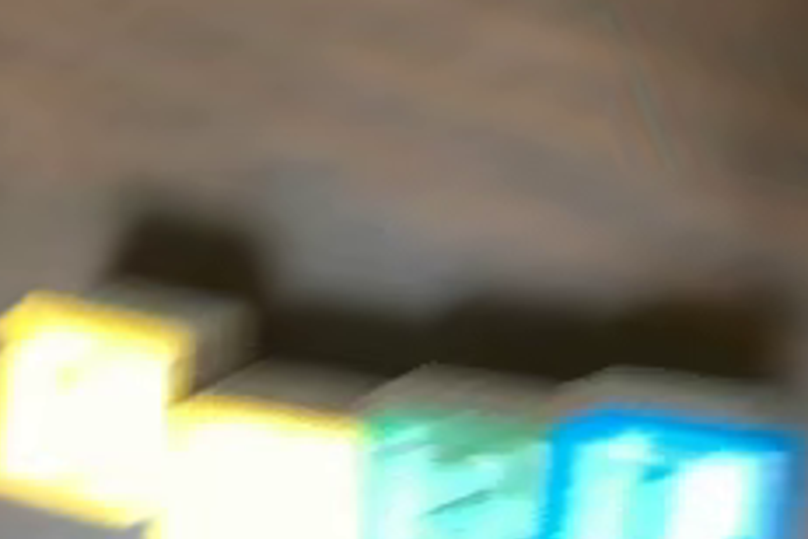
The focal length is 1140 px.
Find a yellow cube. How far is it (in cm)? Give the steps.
Position in the image: (257, 530)
Endpoints: (166, 475), (355, 510)
Span in the image = √((355 - 166)² + (510 - 475)²) = 192 px
Real span ≈ 3.0 cm
Depth = focal length · real span / span in the image = 1140 · 3.0 / 192 = 17.8 cm
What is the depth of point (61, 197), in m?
0.21
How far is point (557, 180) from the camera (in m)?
0.18
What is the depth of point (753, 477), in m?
0.16
